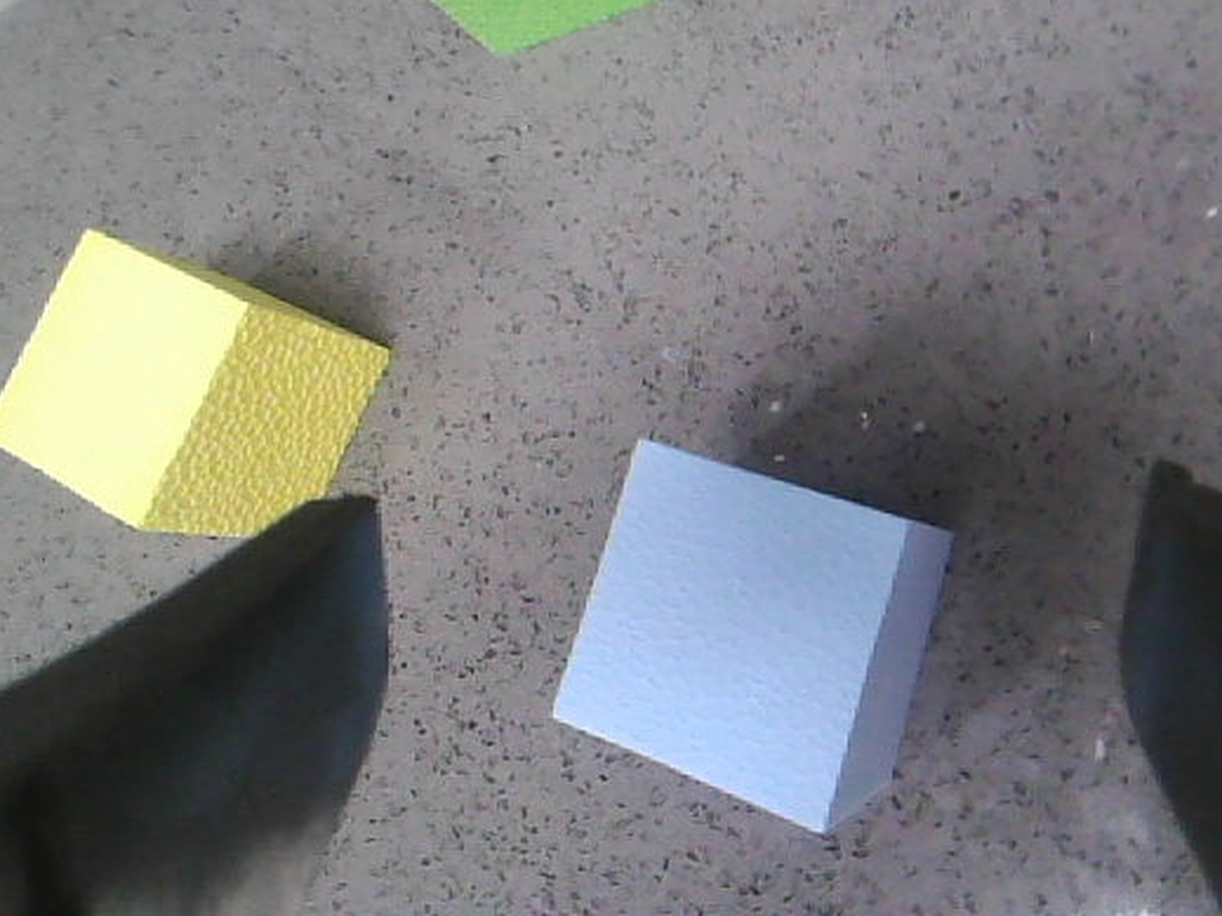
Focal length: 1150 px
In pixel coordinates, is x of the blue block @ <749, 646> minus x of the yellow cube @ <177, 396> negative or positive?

positive

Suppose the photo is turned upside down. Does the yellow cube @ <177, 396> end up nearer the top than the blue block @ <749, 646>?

no

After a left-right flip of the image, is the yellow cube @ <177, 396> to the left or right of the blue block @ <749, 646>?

right

